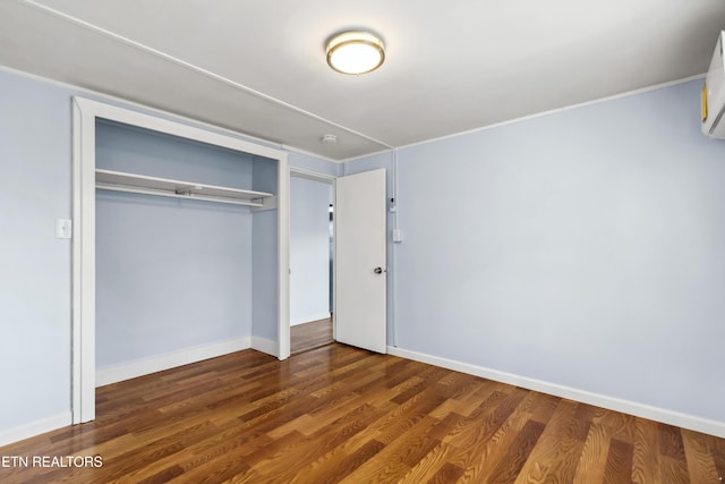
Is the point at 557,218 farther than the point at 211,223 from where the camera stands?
No

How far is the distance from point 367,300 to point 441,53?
9.40ft

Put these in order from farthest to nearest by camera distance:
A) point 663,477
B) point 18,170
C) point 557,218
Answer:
point 557,218 → point 18,170 → point 663,477

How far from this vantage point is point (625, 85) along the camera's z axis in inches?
101

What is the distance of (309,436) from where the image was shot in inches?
92.4

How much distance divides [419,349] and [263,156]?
2745 millimetres

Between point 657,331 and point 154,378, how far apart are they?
4270mm

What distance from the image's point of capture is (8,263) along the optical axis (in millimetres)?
2297

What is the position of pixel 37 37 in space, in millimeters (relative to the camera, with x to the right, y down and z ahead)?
(-1850, -1162, 2006)

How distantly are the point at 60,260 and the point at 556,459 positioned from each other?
352 cm

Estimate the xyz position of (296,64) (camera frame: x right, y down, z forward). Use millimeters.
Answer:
(-429, -1150, 2275)

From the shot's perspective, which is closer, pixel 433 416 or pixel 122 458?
pixel 122 458

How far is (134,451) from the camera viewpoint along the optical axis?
85.2 inches

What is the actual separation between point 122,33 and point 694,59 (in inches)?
135

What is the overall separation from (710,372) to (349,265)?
3.34 meters

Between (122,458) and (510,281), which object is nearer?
(122,458)

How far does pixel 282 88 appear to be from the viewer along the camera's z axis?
264cm

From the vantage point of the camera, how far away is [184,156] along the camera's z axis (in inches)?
149

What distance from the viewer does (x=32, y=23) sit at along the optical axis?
6.16 ft

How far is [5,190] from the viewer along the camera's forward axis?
2.30m

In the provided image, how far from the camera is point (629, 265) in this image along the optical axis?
8.80 feet

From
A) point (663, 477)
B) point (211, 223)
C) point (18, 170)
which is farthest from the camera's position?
point (211, 223)

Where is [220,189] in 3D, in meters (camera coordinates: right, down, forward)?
(-1.45, -0.53, 3.60)
